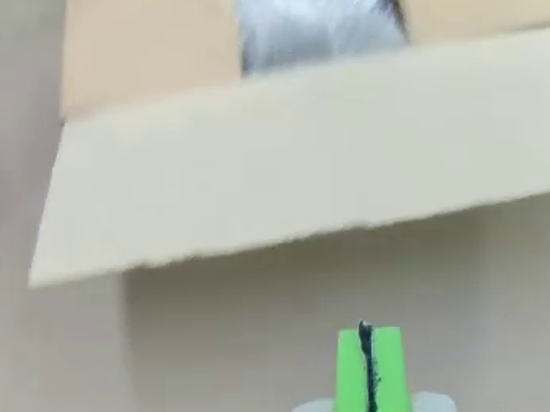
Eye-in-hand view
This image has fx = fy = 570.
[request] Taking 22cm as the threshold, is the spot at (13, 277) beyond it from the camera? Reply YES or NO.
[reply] YES
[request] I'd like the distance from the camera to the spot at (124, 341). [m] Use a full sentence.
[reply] The camera is separated from the spot at (124, 341) by 0.417m.
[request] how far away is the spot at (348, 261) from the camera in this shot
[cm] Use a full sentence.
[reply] Looking through the camera, the spot at (348, 261) is about 40.5cm away.
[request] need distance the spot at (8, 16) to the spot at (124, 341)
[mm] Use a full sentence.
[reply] The distance of the spot at (8, 16) from the spot at (124, 341) is about 354mm.
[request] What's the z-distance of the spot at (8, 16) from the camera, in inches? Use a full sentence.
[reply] From where the picture was taken, the spot at (8, 16) is about 20.7in away.
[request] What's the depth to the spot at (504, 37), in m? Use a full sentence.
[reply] From where the picture was taken, the spot at (504, 37) is about 0.314m away.
